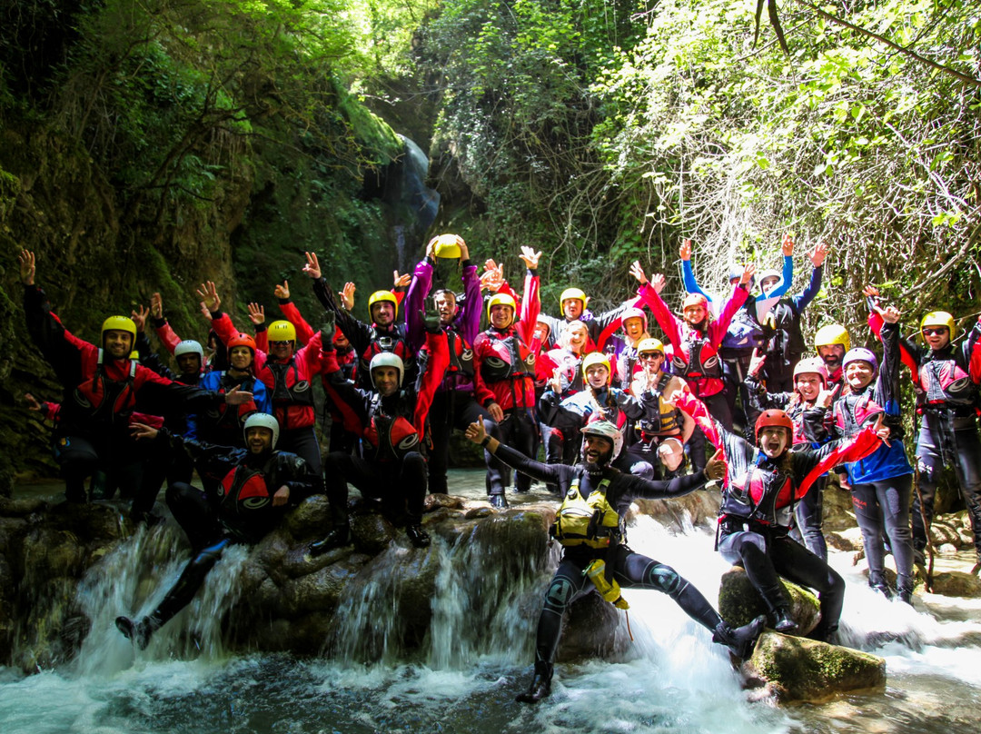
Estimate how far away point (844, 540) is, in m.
6.77
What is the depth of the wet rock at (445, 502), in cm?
555.9
